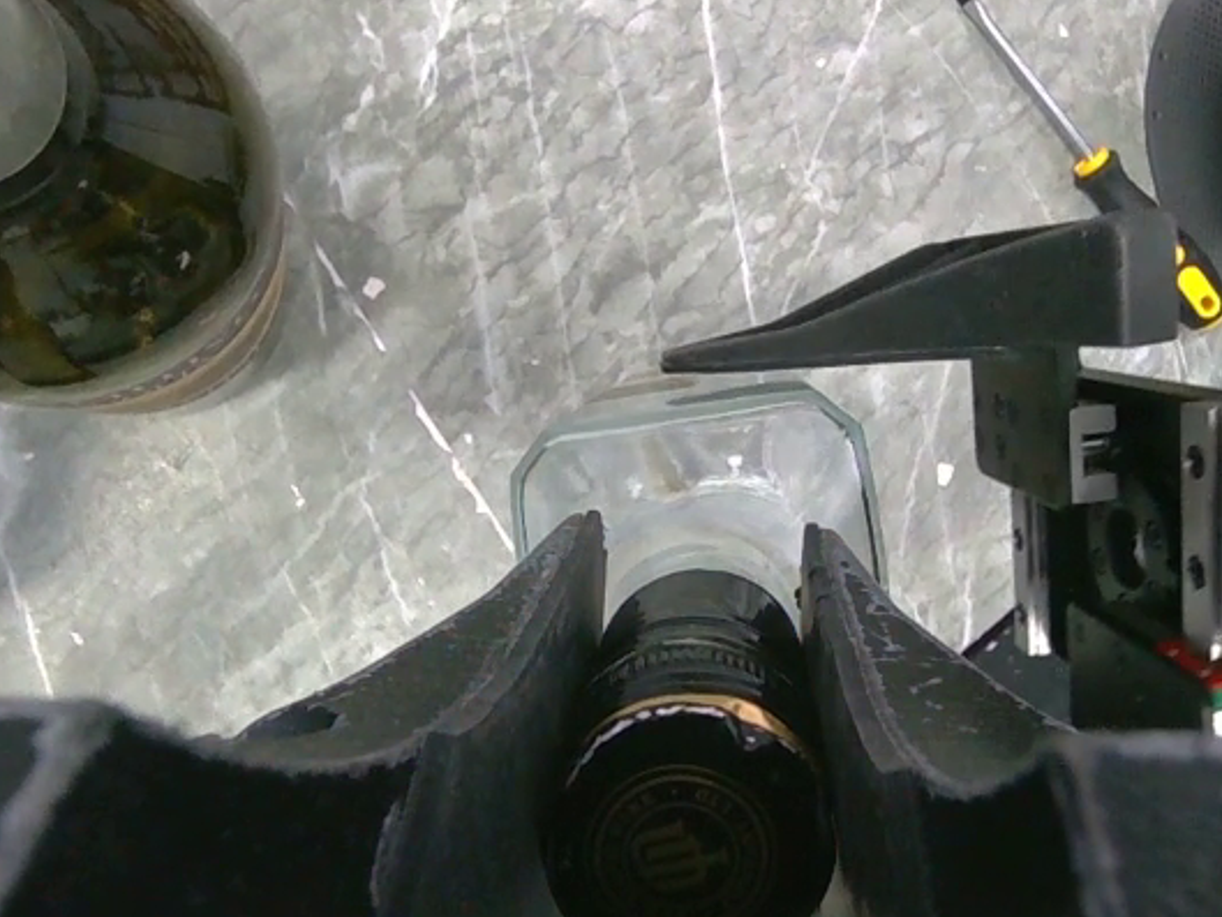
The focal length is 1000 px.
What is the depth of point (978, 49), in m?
0.448
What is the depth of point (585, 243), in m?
0.373
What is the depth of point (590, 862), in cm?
8.8
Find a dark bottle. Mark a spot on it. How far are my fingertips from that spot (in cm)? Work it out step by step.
Where the fingertips would meet: at (711, 544), depth: about 14.9 cm
Dark bottle: at (691, 853), depth: about 8.8 cm
Ahead = object depth - fingertip depth = 8.8 - 14.9 = -6.1 cm
Right of the fingertips: about 0.1 cm
Down from the fingertips: about 2.0 cm
Distance = sqrt(ahead^2 + right^2 + down^2) = sqrt((-6.1)^2 + 0.1^2 + 2.0^2) = 6.4 cm
